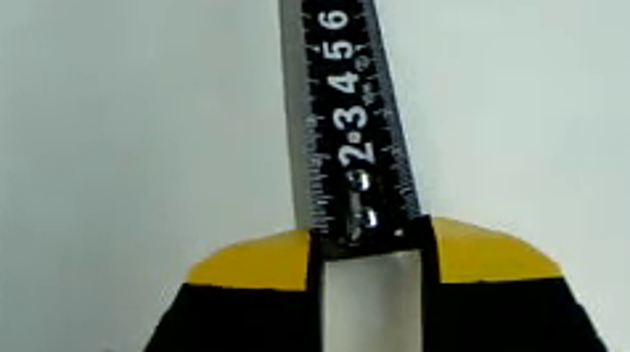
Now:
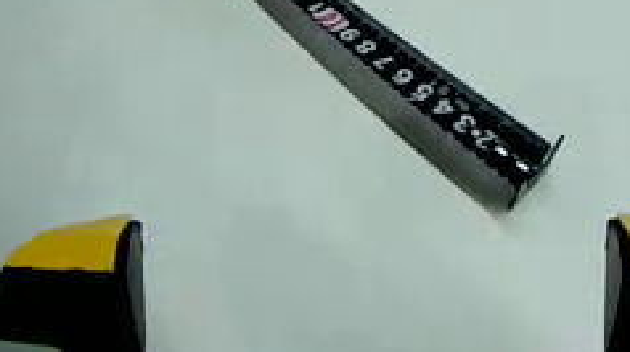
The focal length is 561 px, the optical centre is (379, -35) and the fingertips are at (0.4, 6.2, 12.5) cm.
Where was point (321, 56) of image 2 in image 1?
out of view
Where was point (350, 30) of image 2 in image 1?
out of view
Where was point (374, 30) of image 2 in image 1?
out of view
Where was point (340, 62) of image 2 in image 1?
out of view
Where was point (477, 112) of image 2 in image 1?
[375, 114]
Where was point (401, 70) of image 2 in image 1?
[337, 11]
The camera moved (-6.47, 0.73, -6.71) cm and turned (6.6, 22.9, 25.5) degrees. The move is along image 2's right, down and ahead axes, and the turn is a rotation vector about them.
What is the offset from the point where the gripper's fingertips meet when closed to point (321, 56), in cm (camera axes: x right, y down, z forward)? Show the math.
Match in image 1: out of view, so can't triangulate
Depth ≈ 21.8 cm
Right of the camera = (x - centre x) * depth / focal length = (321 - 379) * 21.8 / 561 = -2.3 cm
Down from the camera = (y - centre y) * depth / focal length = (56 - (-35)) * 21.8 / 561 = 3.5 cm
From the fingertips = (right, down, depth) - fingertips = (-2.3, 3.5, 21.8) - (0.4, 6.2, 12.5) = (-2.7, -2.7, 9.3) cm
Is that point where the fingertips would close? no
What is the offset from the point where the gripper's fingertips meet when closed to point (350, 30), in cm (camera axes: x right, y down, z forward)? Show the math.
Match in image 1: out of view, so can't triangulate
Depth ≈ 21.6 cm
Right of the camera = (x - centre x) * depth / focal length = (350 - 379) * 21.6 / 561 = -1.1 cm
Down from the camera = (y - centre y) * depth / focal length = (30 - (-35)) * 21.6 / 561 = 2.5 cm
From the fingertips = (right, down, depth) - fingertips = (-1.1, 2.5, 21.6) - (0.4, 6.2, 12.5) = (-1.5, -3.7, 9.1) cm
Is that point where the fingertips would close? no
